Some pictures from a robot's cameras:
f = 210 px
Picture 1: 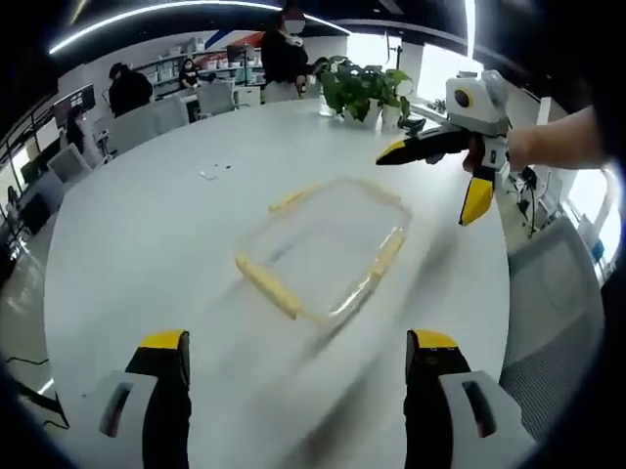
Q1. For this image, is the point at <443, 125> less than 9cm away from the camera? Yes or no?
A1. No.

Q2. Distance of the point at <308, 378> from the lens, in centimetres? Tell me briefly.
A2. About 15.0cm.

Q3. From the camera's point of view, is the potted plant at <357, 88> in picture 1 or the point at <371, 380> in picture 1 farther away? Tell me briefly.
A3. The potted plant at <357, 88> in picture 1 is further.

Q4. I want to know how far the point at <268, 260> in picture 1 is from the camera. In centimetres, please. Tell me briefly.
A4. Maybe 24.0cm.

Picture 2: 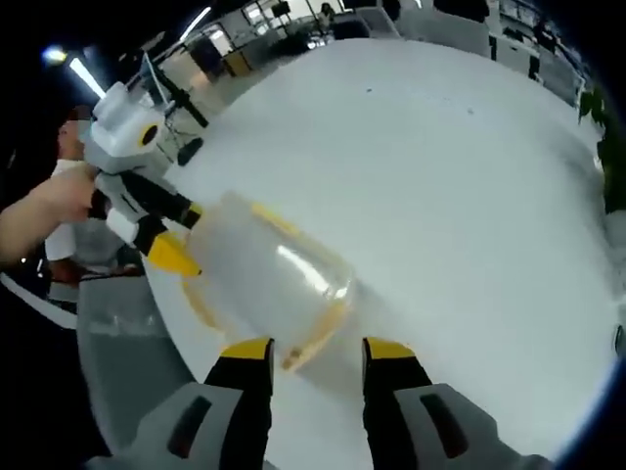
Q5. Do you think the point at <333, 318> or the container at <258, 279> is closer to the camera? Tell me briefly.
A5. Going with the point at <333, 318>.

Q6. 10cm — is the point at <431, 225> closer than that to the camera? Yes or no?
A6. No.

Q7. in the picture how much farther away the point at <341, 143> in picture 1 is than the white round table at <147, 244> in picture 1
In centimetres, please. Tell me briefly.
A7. The point at <341, 143> in picture 1 sits 29.3cm further back.

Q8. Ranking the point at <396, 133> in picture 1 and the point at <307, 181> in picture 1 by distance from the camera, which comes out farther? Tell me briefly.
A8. My answer is the point at <396, 133> in picture 1.

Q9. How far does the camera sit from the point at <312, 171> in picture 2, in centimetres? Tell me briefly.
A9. Estimated at 28.3cm.

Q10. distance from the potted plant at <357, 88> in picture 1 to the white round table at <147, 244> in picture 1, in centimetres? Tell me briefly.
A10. That's roughly 72.9cm.

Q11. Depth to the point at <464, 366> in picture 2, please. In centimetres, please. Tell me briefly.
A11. Approximately 13.0cm.

